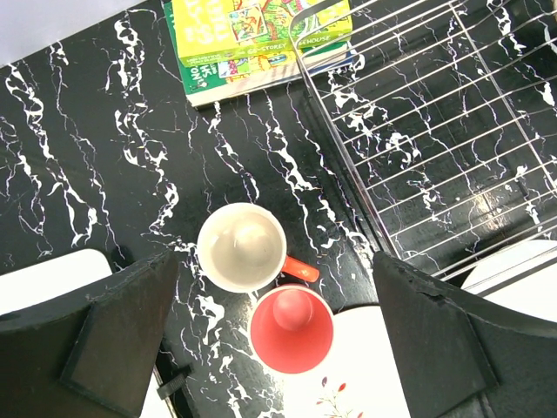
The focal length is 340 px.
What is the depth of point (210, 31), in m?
0.379
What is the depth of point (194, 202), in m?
0.422
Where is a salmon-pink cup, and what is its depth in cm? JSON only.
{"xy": [291, 322], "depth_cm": 39.8}
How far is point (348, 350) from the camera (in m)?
0.386
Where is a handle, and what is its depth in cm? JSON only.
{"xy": [294, 267], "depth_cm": 31.8}
